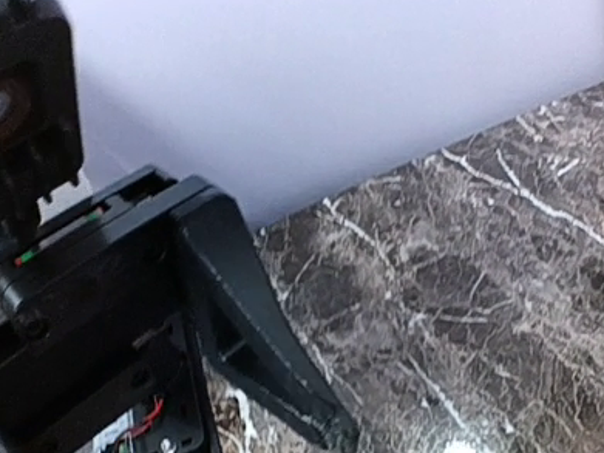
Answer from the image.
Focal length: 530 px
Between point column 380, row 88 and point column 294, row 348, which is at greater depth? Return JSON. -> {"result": "point column 380, row 88"}
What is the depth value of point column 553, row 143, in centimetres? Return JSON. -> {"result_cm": 59.5}
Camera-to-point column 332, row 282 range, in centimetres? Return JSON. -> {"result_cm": 53.4}
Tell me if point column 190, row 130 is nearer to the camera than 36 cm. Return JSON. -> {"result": false}
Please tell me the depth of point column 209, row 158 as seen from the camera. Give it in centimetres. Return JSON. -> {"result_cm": 61.3}
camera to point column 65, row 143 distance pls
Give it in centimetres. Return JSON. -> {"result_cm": 10.8}
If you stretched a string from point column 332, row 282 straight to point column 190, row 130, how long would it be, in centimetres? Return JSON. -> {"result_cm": 23.6}
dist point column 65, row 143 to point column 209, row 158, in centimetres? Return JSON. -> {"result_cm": 51.3}
